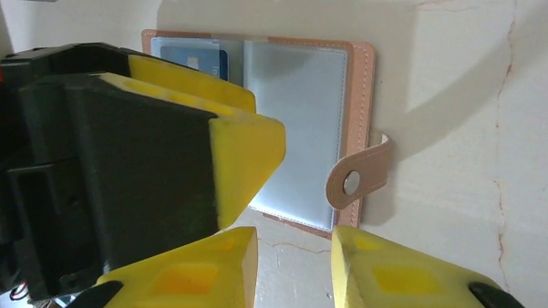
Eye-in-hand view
Please report the distance between the lens and the blue plastic credit card @ (x=208, y=62). (Unit: cm) 20.5 centimeters
sideways move needed to align with the blue plastic credit card @ (x=208, y=62) (cm)? 4.9 centimeters left
